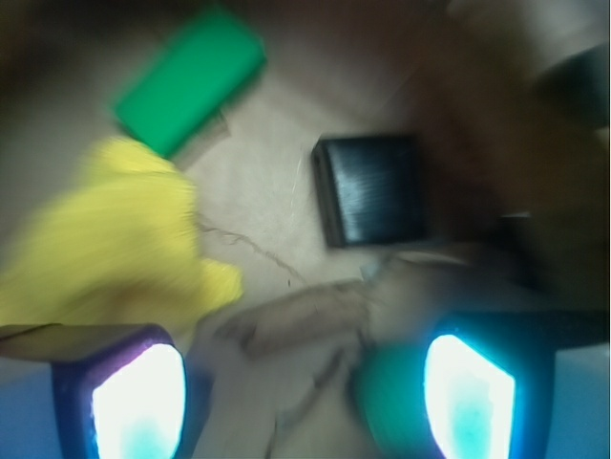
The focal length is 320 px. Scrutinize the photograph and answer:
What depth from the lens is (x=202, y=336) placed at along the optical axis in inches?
5.26

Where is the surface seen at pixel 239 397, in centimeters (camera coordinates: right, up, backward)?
(-2.2, -7.1, -13.4)

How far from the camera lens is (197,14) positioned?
137 mm

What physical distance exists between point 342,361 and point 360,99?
0.400 ft

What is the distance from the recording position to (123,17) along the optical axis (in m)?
0.133

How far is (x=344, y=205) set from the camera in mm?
130

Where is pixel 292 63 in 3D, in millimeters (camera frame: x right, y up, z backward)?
(1, 79, -144)

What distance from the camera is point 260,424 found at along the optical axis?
0.135 metres

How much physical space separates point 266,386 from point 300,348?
0.073 ft

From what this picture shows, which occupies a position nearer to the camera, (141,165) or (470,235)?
(141,165)

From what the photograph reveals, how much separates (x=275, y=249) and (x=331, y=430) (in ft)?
0.284

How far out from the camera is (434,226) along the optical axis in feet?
0.497

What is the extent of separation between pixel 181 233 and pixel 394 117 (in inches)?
4.35

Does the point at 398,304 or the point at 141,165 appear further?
the point at 398,304

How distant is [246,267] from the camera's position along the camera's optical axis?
0.142 meters

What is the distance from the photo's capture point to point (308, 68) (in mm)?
144

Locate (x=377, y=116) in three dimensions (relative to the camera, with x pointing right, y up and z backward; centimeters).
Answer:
(4.1, 5.6, -14.7)

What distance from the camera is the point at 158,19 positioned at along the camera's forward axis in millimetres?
136

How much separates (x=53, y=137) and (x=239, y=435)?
5.91 inches

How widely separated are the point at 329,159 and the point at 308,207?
0.027 metres
